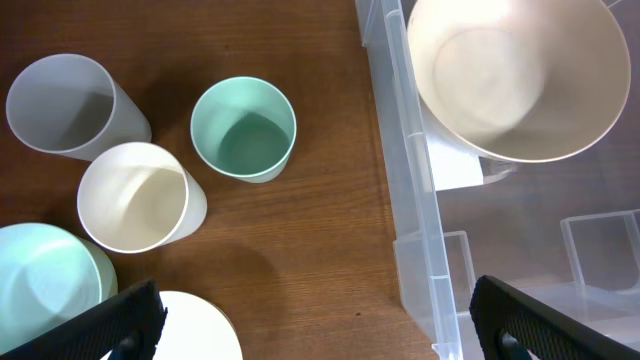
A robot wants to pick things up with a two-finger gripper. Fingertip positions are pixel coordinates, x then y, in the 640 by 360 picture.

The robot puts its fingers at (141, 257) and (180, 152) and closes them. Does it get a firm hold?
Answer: Yes

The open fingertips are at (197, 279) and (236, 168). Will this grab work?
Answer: No

